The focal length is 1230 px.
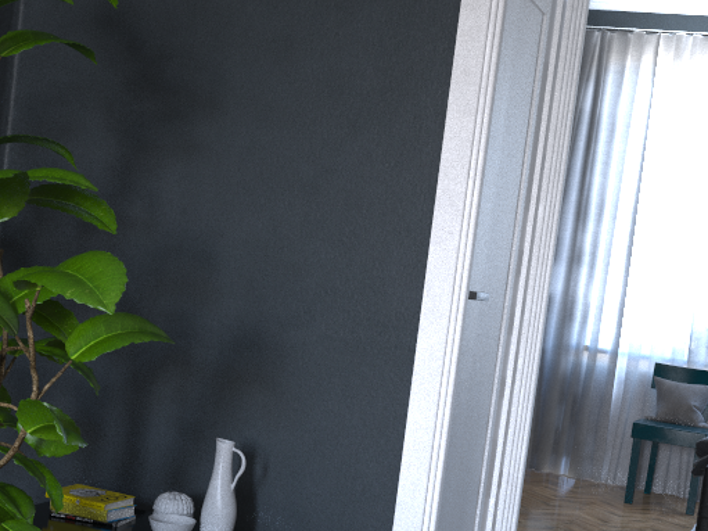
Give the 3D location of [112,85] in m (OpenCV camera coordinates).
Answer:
(-0.68, -0.51, 3.59)

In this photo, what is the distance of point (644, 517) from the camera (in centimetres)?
646

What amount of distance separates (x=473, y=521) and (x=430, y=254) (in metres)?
1.10

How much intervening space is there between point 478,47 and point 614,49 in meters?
4.73

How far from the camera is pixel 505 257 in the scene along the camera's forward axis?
3815 mm

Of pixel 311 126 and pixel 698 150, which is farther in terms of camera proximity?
pixel 698 150

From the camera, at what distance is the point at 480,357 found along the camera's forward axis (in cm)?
369

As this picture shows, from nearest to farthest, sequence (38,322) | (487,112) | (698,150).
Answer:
(38,322), (487,112), (698,150)

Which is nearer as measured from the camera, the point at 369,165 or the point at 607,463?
the point at 369,165

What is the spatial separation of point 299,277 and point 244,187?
0.98 ft

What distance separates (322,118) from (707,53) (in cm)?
472

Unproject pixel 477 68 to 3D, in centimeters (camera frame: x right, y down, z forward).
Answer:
(31, -50, 315)

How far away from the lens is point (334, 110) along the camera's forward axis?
10.9 feet

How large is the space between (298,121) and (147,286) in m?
0.64

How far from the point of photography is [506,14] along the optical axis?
3505mm

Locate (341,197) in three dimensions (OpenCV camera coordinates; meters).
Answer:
(-0.03, -0.18, 3.31)

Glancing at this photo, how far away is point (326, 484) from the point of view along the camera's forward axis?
3292 millimetres

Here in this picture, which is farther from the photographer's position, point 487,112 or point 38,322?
point 487,112

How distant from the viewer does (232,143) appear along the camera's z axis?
11.3 ft

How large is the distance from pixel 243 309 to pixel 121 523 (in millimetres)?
663

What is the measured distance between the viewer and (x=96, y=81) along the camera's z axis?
11.9 feet

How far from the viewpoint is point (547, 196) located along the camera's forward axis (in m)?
4.04

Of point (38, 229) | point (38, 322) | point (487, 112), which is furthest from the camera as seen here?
point (38, 229)
